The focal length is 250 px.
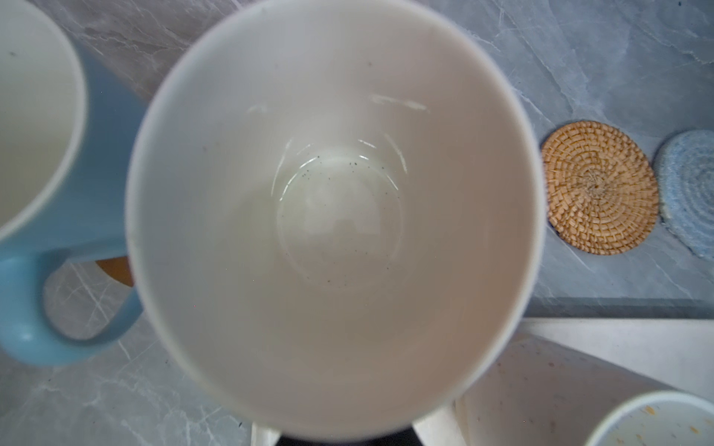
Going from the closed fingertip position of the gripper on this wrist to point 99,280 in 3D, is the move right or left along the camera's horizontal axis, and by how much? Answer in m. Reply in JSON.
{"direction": "left", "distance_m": 0.173}

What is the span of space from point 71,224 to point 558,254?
0.949 feet

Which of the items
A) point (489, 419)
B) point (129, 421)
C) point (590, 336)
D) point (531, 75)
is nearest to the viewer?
point (489, 419)

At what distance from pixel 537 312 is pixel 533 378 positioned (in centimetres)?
9.7

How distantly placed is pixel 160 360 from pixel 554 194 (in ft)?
1.043

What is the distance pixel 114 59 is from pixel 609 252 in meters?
0.419

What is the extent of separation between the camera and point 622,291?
0.202 meters

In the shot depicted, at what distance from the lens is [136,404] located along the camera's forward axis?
0.167 metres

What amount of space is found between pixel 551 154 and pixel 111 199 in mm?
285

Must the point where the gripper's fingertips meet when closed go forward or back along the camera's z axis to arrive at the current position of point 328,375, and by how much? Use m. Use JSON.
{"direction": "back", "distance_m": 0.022}

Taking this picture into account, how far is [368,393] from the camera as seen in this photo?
0.065 m

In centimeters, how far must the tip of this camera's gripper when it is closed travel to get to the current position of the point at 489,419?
9.0

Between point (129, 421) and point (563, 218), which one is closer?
point (129, 421)

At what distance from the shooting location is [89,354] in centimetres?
8.9

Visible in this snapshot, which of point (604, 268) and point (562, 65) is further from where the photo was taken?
point (562, 65)

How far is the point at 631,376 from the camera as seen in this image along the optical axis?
0.102 meters

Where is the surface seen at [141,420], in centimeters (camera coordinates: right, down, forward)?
(-13.7, 12.5, 16.6)

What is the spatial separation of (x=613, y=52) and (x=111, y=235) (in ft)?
1.312

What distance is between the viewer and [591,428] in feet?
0.294

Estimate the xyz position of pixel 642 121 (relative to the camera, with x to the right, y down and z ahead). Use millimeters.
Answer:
(267, -82, 227)

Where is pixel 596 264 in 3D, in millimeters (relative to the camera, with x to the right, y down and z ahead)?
(203, 35, 204)

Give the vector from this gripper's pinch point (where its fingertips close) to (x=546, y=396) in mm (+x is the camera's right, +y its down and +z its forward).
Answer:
(86, 21, 13)

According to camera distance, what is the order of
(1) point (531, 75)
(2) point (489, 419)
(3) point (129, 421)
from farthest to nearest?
(1) point (531, 75)
(3) point (129, 421)
(2) point (489, 419)

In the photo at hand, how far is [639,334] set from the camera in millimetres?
194

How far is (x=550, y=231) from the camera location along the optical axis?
0.205 metres

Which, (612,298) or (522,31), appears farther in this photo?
(522,31)

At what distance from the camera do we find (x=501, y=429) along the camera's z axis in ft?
0.382
